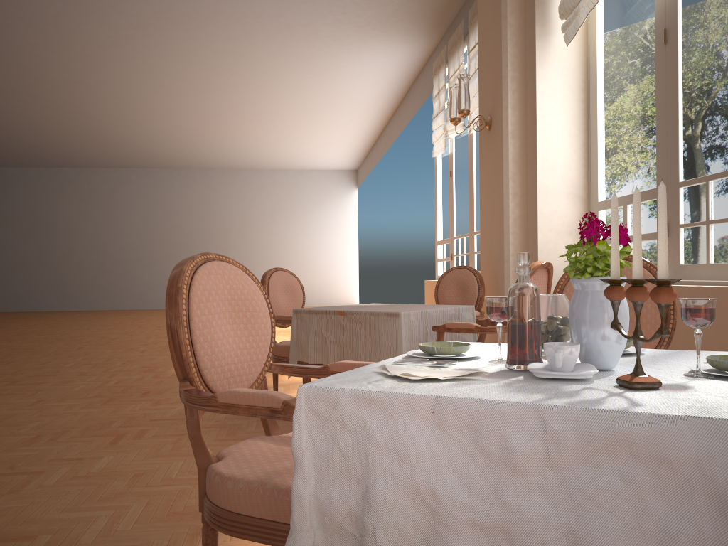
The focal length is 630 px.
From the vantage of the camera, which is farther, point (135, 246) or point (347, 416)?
point (135, 246)

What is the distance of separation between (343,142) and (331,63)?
5.47 metres

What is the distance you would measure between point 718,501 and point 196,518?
1895mm

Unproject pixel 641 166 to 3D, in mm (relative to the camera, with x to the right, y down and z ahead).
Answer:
(1546, -634, 3510)

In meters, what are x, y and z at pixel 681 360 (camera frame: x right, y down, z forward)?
(0.66, 0.17, 1.31)

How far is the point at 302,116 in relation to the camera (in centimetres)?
1235

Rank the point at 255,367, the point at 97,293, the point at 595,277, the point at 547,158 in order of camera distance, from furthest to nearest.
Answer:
the point at 97,293 > the point at 547,158 > the point at 255,367 > the point at 595,277

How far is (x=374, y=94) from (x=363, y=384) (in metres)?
10.4

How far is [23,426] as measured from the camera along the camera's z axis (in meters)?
3.71

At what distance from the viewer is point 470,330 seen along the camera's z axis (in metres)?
3.13

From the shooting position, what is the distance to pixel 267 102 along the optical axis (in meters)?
11.3

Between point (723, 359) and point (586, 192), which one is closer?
point (723, 359)

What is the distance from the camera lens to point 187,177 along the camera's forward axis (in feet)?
59.1

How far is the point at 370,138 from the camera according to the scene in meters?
14.3

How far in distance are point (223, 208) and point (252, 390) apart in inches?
685

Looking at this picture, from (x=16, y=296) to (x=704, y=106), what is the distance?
60.4 feet

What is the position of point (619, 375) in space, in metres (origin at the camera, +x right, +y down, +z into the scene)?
(0.46, 0.17, 1.14)

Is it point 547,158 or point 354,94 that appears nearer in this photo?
point 547,158

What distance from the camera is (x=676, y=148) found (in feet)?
10.4

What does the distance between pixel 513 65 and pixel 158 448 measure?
3.24 meters

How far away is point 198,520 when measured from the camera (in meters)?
2.25

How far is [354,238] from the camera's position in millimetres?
18597

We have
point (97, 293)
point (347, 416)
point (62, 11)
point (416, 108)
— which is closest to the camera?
point (347, 416)
